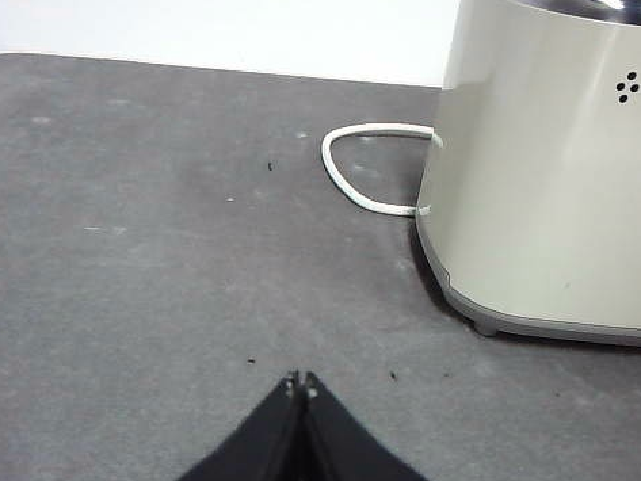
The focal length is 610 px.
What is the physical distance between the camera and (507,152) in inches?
11.86

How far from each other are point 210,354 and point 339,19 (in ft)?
1.789

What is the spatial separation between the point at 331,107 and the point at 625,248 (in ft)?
1.409

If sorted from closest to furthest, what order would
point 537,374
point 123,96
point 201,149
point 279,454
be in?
point 279,454
point 537,374
point 201,149
point 123,96

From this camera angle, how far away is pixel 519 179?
11.88 inches

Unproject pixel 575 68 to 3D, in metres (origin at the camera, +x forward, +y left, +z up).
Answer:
(0.269, -0.107, 0.073)

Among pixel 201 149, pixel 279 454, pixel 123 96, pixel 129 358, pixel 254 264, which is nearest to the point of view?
pixel 279 454

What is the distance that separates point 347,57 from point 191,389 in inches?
22.54

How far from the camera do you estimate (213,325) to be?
1.112 ft

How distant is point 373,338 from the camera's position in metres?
0.345

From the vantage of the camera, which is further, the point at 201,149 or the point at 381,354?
the point at 201,149

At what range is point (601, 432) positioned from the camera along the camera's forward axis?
299mm

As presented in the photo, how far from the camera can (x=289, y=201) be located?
1.582 ft

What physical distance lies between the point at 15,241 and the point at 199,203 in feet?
0.426

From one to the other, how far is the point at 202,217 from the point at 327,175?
13.1 centimetres

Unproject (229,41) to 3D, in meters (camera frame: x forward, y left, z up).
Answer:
(0.754, 0.110, 0.240)

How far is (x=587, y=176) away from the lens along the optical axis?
0.289 meters

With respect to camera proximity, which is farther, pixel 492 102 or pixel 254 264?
pixel 254 264

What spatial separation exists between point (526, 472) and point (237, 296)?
182mm

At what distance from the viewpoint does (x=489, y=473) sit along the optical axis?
0.890 ft

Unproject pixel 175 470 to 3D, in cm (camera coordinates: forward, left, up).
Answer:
(25.5, 6.1, -9.8)

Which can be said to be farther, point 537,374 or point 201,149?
point 201,149

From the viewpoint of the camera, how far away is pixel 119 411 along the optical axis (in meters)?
0.280
